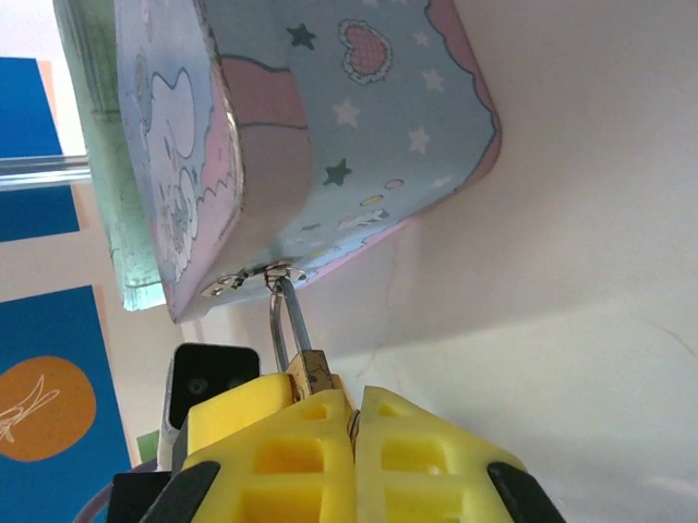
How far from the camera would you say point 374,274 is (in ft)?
0.606

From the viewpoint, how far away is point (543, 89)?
0.103 metres

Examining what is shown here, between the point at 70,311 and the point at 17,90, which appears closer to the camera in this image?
the point at 17,90

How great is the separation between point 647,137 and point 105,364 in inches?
33.46

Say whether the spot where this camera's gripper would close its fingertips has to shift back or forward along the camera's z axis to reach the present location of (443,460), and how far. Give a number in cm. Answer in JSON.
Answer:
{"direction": "back", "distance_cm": 2.4}

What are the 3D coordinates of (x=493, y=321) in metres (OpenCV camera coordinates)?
(0.045, 0.019, 0.131)

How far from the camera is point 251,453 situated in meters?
0.067

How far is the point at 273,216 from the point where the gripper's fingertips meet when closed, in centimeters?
4.8

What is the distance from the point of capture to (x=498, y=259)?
0.410ft

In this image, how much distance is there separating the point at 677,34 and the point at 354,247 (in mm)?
114

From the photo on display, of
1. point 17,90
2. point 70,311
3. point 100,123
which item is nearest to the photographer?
point 100,123

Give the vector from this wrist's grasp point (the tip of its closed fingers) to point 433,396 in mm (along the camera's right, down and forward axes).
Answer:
(32, 18, 71)

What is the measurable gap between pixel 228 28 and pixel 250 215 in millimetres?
37

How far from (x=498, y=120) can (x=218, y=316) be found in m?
0.424

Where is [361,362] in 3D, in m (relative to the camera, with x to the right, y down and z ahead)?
(0.007, 0.049, 0.210)

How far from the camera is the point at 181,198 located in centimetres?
13.5

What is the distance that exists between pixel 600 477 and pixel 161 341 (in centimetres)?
80.7

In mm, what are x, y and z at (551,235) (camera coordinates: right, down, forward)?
(52, -7, 109)

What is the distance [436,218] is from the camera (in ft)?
0.475

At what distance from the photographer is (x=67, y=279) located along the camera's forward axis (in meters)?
0.770

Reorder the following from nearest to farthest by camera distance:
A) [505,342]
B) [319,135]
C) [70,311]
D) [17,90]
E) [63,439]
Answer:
[319,135] → [505,342] → [17,90] → [63,439] → [70,311]

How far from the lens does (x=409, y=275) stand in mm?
163

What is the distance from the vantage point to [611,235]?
3.79 inches

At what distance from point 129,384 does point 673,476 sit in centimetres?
82.2

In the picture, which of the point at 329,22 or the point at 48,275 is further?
the point at 48,275

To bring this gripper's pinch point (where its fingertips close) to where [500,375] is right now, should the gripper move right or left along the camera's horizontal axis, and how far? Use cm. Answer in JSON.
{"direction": "right", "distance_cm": 4.6}
